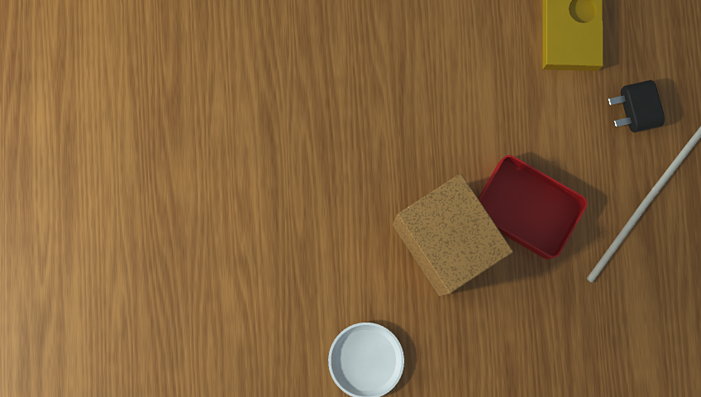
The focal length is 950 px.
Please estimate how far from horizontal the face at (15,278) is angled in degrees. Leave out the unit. 0
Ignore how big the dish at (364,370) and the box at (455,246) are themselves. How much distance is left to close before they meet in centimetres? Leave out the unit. 5.7
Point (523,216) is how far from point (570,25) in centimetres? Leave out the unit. 19.1
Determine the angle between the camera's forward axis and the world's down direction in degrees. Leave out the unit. 7
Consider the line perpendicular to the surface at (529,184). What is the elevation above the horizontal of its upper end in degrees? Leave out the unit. 90
